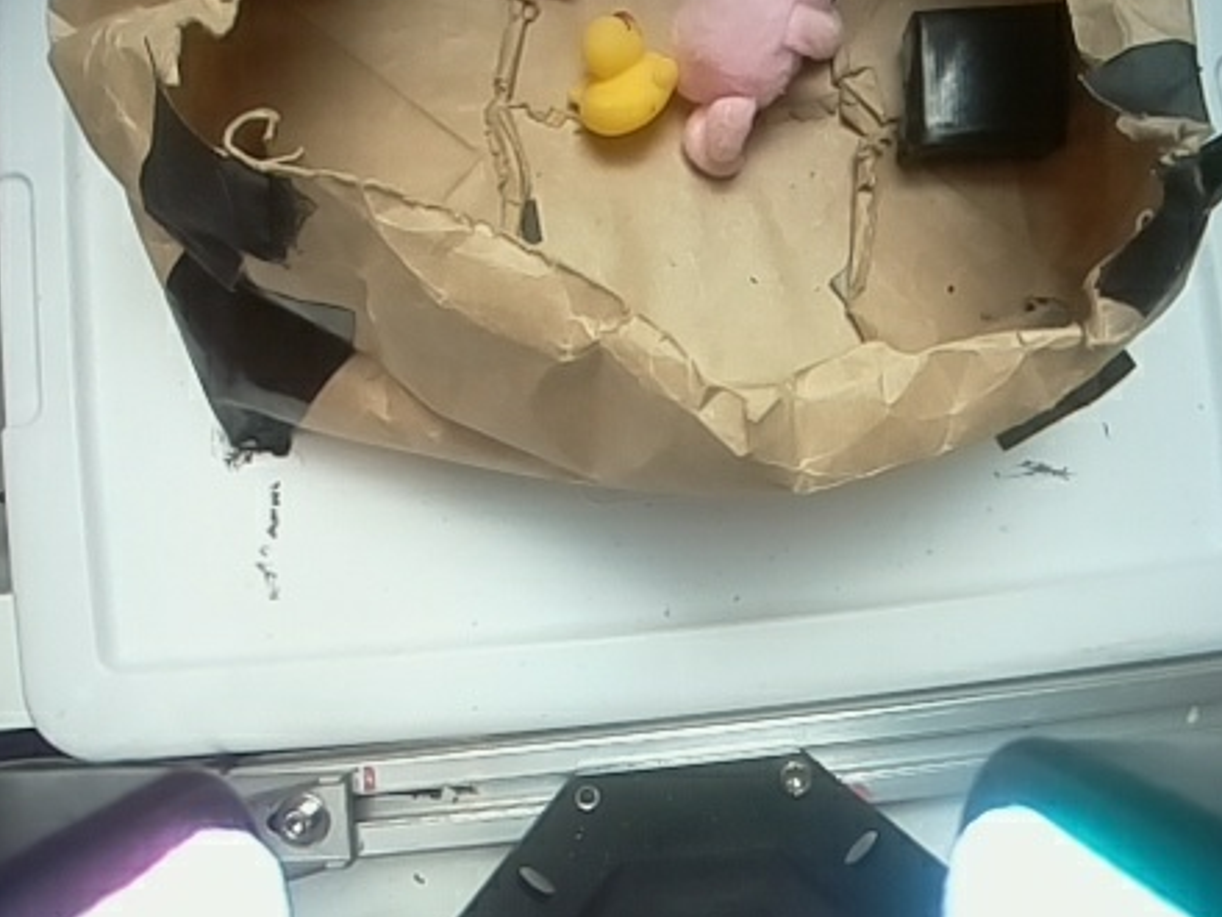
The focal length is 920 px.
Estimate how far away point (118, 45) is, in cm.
16.8
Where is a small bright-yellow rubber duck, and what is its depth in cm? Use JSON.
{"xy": [629, 87], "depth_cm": 27.0}
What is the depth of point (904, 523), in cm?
27.7
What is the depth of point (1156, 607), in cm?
27.3
